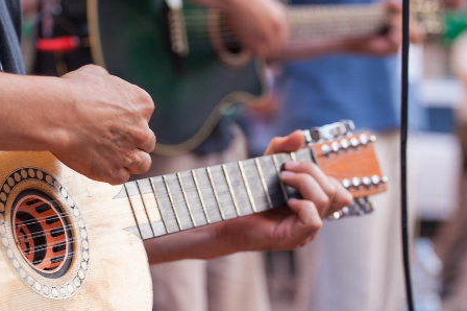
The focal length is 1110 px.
Prompt: Which is further off, the khaki trousers at (352, 291) or the acoustic guitar at (182, 36)?
Response: the khaki trousers

